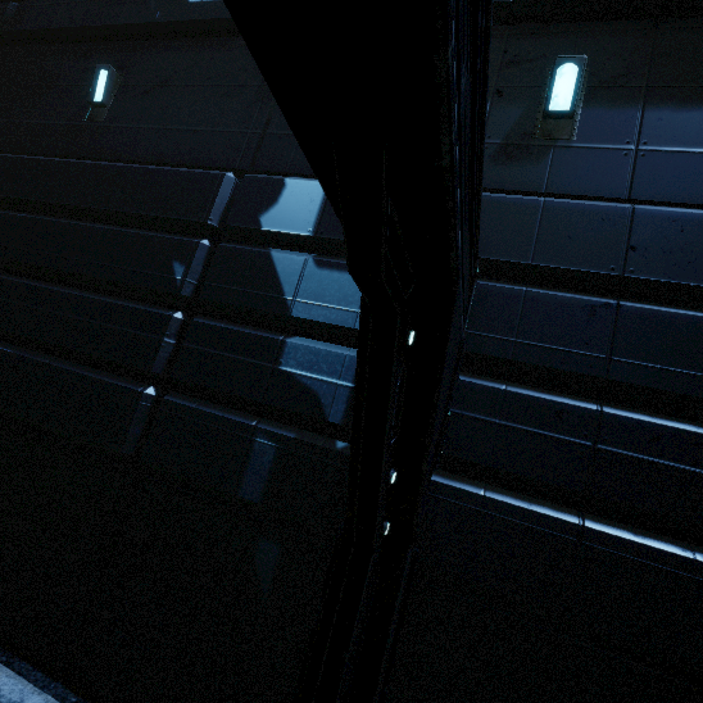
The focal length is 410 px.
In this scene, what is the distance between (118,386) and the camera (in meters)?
4.71

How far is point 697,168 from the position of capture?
385cm

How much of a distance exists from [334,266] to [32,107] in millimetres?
6597

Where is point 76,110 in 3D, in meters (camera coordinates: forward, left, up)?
(6.58, 4.41, 3.85)

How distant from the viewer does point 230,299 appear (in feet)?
15.1

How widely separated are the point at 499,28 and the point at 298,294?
13.1ft

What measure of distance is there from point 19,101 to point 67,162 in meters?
2.44

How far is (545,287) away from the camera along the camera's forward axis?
150 inches

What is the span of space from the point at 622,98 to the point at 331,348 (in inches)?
157

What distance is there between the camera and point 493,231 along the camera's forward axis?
4.00 metres

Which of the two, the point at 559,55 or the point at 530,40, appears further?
the point at 530,40

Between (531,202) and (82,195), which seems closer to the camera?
(531,202)

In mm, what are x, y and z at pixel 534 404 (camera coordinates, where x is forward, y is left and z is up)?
(3515, -1567, -456)

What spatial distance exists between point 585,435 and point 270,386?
9.52 feet

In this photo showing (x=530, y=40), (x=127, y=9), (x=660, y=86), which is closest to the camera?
(x=660, y=86)

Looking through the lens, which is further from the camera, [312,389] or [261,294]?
[261,294]

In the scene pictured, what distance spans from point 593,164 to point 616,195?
414mm

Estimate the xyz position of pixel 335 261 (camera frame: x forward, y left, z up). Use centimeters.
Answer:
(440, 17, 97)

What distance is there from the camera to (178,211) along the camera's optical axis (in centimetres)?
516

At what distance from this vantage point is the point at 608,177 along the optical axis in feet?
13.3

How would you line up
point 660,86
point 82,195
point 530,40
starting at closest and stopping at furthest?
point 660,86, point 530,40, point 82,195

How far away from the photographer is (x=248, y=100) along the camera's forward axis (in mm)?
5631

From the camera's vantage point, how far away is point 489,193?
13.8 ft
